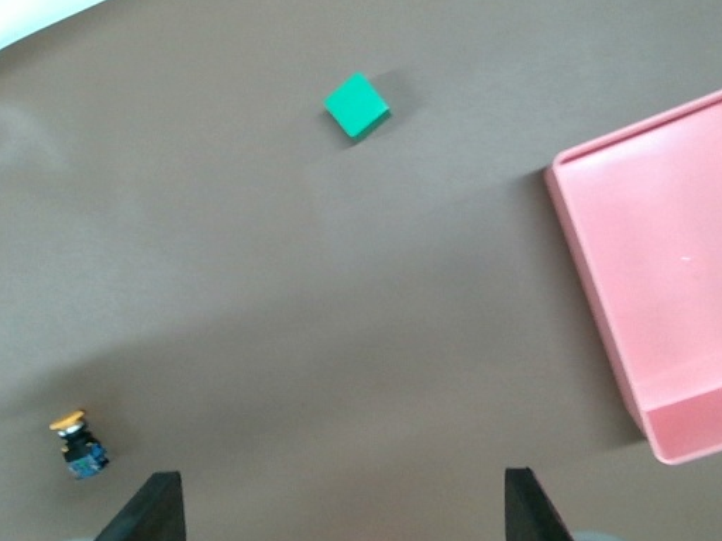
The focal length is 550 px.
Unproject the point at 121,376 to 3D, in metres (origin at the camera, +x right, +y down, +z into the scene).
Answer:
(-0.298, 0.133, 0.688)

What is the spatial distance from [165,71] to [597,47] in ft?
1.567

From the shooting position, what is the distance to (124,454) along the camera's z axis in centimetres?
70.1

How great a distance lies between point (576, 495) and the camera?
0.630 metres

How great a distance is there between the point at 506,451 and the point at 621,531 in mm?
167

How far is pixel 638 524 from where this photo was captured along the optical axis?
2.046ft

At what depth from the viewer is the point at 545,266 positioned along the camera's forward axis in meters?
0.603

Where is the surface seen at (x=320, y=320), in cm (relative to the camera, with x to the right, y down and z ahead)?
(-4.7, 5.9, 64.5)

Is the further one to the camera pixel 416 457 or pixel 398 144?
pixel 416 457

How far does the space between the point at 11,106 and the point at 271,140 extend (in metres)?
0.321

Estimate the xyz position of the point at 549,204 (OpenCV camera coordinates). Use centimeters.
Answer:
(20.7, -7.2, 59.4)

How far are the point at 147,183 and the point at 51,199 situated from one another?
0.411 feet

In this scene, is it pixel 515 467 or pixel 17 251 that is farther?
pixel 17 251

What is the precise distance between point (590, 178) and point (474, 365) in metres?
0.245

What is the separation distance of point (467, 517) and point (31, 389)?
1.879 ft

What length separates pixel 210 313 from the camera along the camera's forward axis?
0.662 meters

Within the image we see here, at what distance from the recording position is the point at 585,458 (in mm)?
623

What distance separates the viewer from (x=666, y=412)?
1.935 ft

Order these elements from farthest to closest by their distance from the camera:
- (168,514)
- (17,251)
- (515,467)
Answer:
(17,251) > (515,467) > (168,514)

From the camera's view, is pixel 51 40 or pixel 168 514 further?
pixel 51 40

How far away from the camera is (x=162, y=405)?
2.249ft

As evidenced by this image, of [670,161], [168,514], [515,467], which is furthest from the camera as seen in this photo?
[515,467]

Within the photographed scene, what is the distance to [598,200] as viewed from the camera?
585 millimetres
